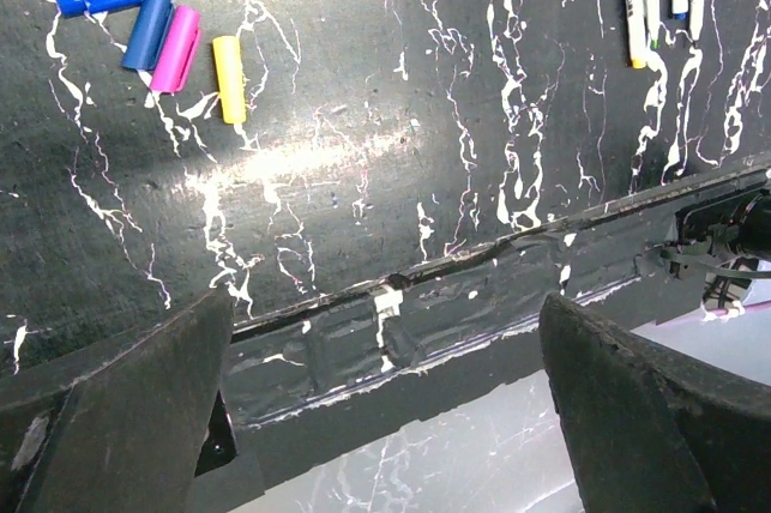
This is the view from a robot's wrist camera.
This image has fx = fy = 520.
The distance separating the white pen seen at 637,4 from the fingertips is 32.9 cm.
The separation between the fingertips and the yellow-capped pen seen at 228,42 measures 17.1 cm.
